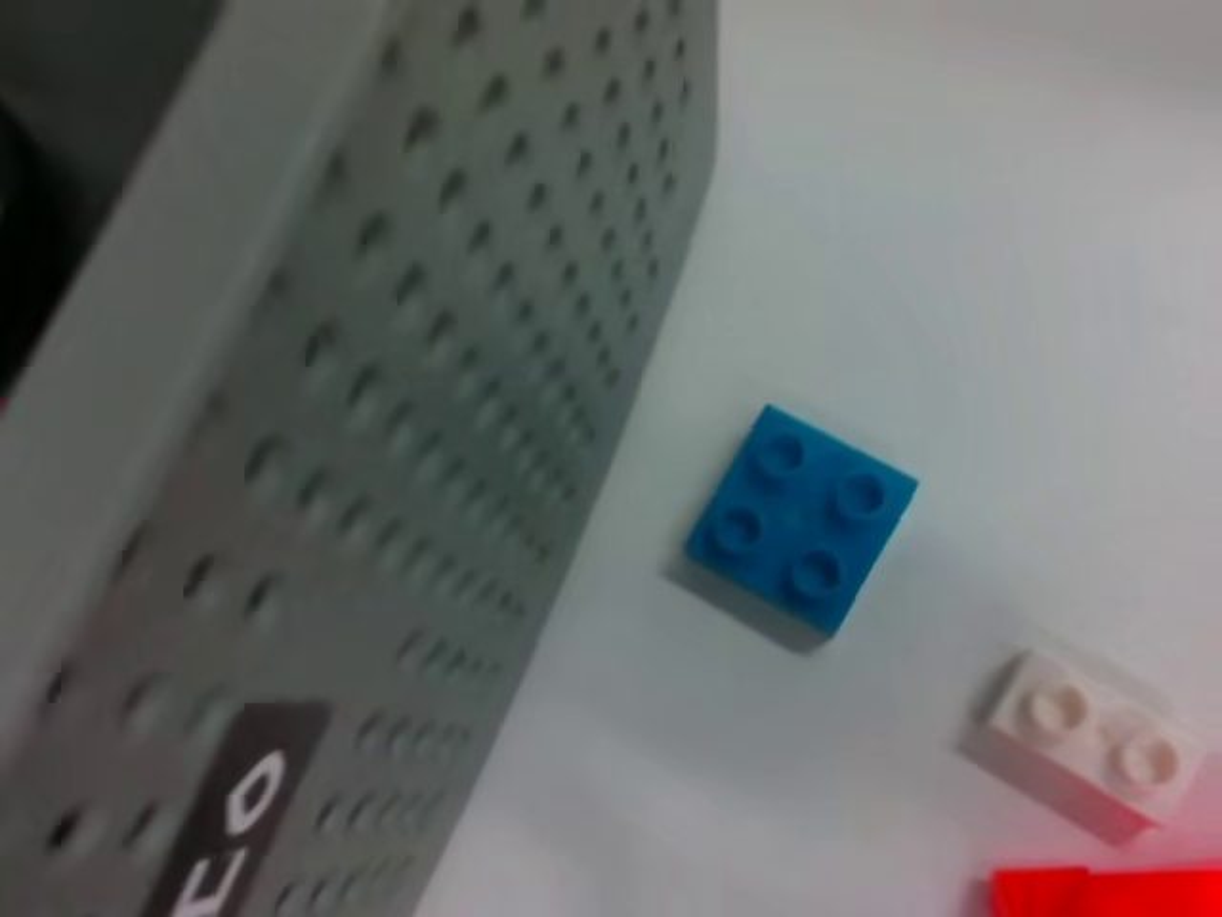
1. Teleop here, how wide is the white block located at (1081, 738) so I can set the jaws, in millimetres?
approx. 16 millimetres
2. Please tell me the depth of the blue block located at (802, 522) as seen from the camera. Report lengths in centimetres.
approx. 21 centimetres
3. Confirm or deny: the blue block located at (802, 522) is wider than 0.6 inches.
yes
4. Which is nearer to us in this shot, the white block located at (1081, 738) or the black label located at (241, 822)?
the black label
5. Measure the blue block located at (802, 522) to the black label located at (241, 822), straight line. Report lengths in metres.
approx. 0.12 metres
